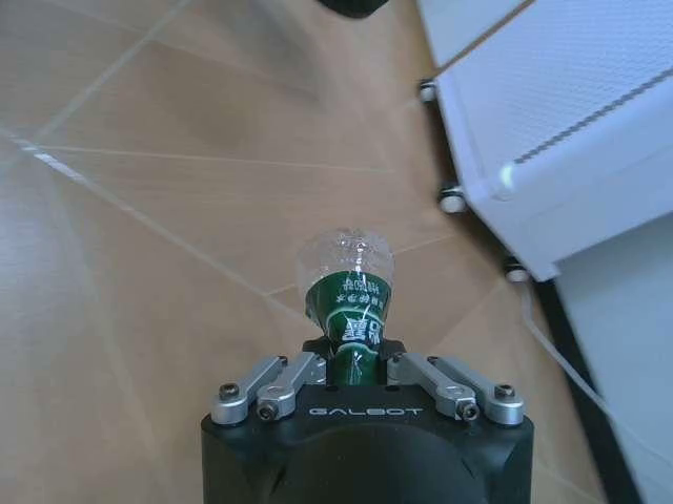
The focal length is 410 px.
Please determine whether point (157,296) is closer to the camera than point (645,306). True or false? true
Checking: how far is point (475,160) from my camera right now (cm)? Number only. 83.3
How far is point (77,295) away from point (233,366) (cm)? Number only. 11.8
